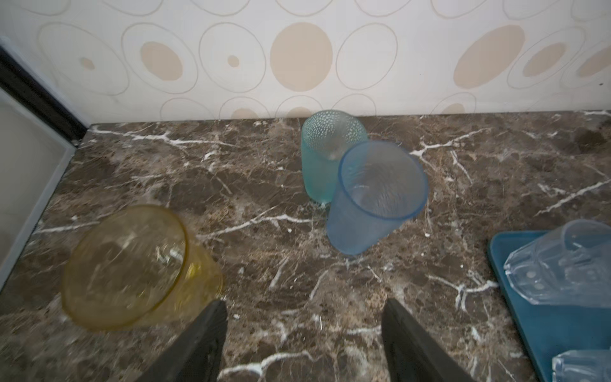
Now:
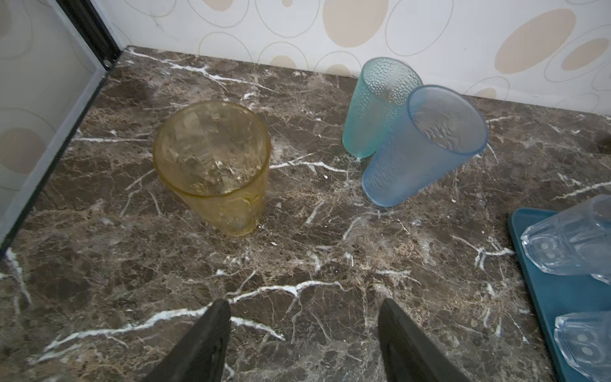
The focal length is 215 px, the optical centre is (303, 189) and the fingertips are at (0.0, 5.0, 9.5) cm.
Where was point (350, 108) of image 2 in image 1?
[302, 161]
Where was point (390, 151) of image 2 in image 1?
[336, 210]
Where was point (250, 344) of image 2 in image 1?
out of view
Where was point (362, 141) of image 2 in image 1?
[321, 189]
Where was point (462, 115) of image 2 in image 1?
[401, 170]
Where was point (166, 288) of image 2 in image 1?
out of view
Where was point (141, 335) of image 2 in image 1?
out of view
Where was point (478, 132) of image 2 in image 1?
[418, 189]
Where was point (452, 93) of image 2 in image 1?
[390, 145]
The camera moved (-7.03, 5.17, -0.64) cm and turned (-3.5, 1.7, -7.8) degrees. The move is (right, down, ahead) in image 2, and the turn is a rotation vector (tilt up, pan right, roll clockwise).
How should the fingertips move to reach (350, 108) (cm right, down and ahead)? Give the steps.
Match in image 1: (302, 161)
Lens distortion: small
Without the rotation = (302, 161) rotated by (3.5, -1.7, 7.8) degrees = (300, 147)
Disparity in x = 300 - 350 = -50 px
Pixels from centre = 300 - 303 = -3 px
Depth = (focal length * move right - pixels from centre * move ahead) / disparity = (215 * (-7.03) - (-3) * (-0.64)) / (-50) = (-1511.45 - 1.92) / (-50) = -1513.37 / (-50) = 30.3 cm
Right of the camera ~ 6.7 cm
Down from the camera ~ -10.7 cm
Offset = (right, down, depth) - fingertips = (6.7, -10.7, 30.3) - (0.0, 5.0, 9.5) = (6.7, -15.7, 20.8) cm
Would the fingertips close on that exact spot? no
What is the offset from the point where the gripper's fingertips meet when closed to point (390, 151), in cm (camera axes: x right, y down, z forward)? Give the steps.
Match in image 1: (336, 210)
Lens distortion: small
Without the rotation = (336, 210) rotated by (3.5, -1.7, 7.8) degrees = (327, 201)
Disparity in x = 327 - 390 = -63 px
Pixels from centre = 327 - 303 = 24 px
Depth = (focal length * move right - pixels from centre * move ahead) / disparity = (215 * (-7.03) - 24 * (-0.64)) / (-63) = (-1511.45 - (-15.36)) / (-63) = -1496.09 / (-63) = 23.7 cm
Right of the camera ~ 9.7 cm
Down from the camera ~ -3.9 cm
Offset = (right, down, depth) - fingertips = (9.7, -3.9, 23.7) - (0.0, 5.0, 9.5) = (9.7, -8.9, 14.2) cm
Would the fingertips close on that exact spot? no
